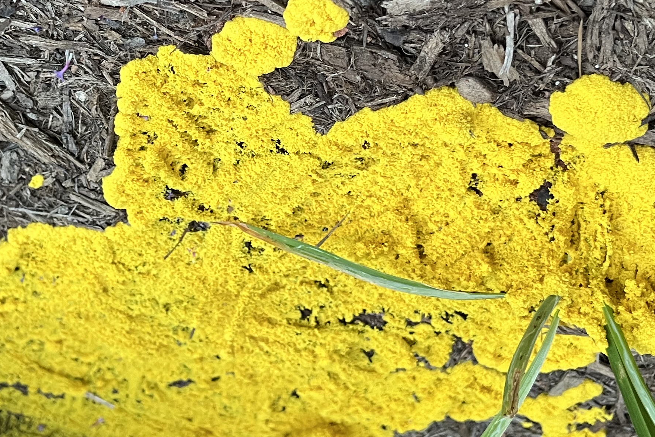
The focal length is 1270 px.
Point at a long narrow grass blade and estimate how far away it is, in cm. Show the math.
Location: (351, 266)
Edges: (232, 221), (503, 295)
Apparent size = sqrt((503 - 232)^2 + (295 - 221)^2) = 281 px
Actual size: about 9.8 cm
Depth = focal length * actual size / apparent size = 1270 * 9.8 / 281 = 44.3 cm
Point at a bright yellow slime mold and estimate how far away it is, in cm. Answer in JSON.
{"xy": [218, 297], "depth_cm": 52.0}
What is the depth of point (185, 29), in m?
0.453
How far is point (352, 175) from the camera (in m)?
0.472
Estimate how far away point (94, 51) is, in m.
0.469
